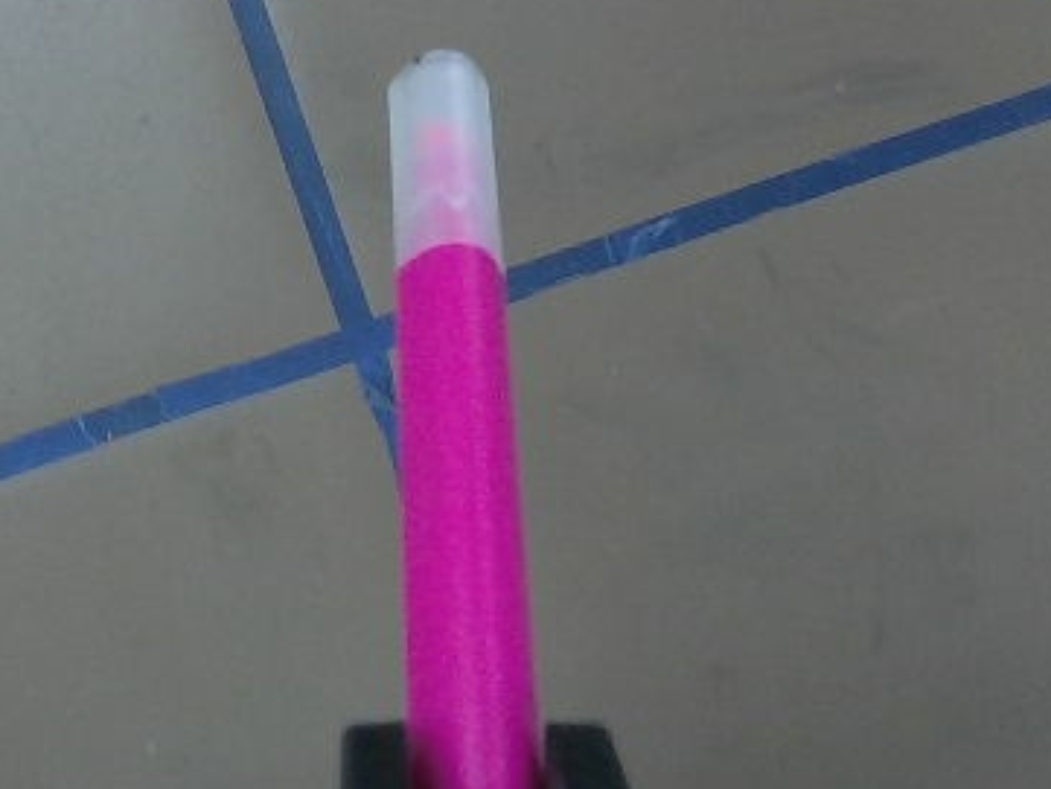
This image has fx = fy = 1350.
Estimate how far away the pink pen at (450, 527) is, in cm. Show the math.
Physical size ≈ 1.4 cm
Opposite edges: (406, 531), (519, 523)
Apparent size = √((519 - 406)² + (531 - 523)²) = 113 px
Depth = focal length · physical size / apparent size = 1350 · 1.4 / 113 = 16.7 cm
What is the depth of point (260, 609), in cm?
39.0
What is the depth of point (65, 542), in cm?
39.0
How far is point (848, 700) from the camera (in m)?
0.39
